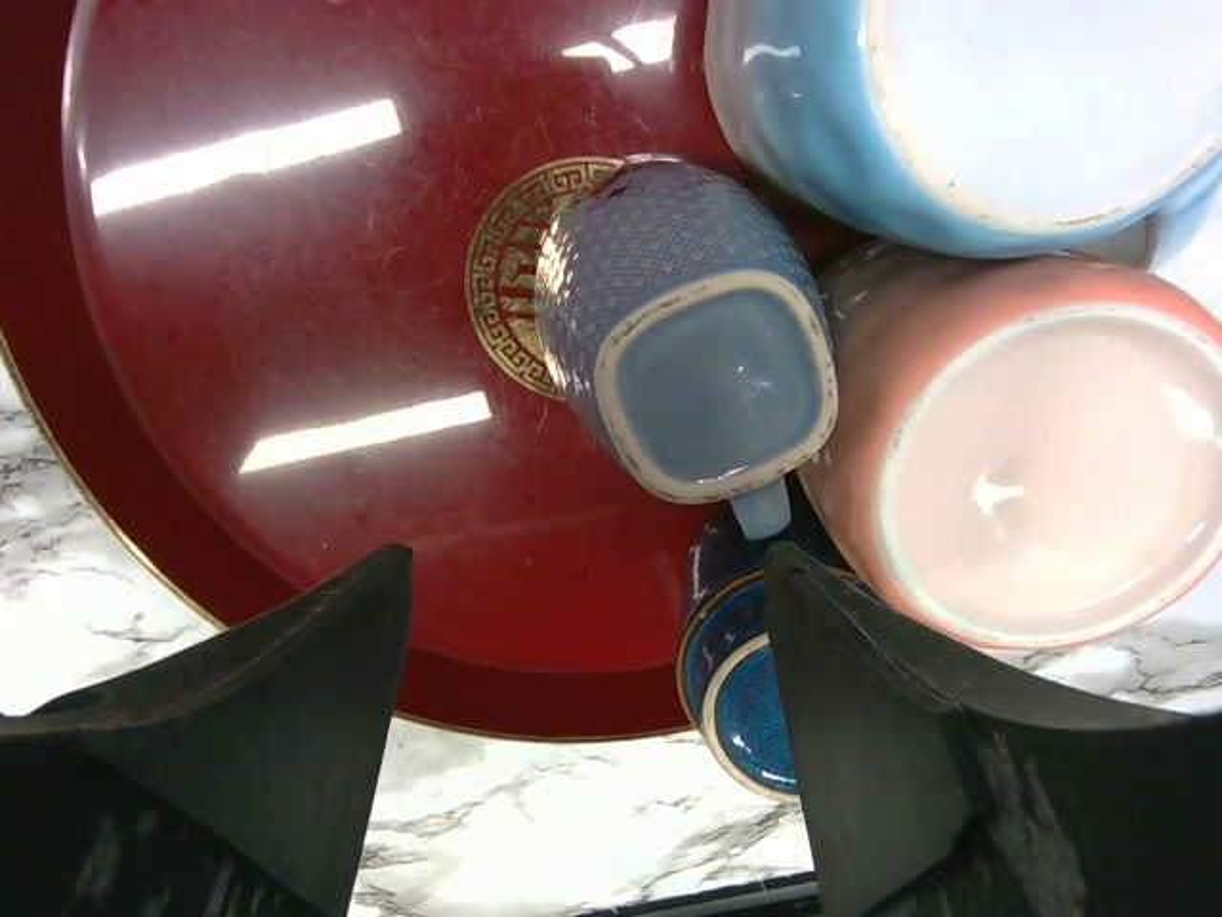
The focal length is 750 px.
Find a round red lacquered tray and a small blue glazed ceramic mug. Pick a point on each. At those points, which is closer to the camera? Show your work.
Round red lacquered tray: at (277, 358), depth: about 21.6 cm
Small blue glazed ceramic mug: at (676, 297), depth: about 12.8 cm
Comparison: 12.8 < 21.6
Closer to the camera: small blue glazed ceramic mug
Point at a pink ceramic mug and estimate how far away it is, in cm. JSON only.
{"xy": [1016, 476], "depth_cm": 14.2}
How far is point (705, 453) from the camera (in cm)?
14.0
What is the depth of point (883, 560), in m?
0.151
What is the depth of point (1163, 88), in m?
0.117
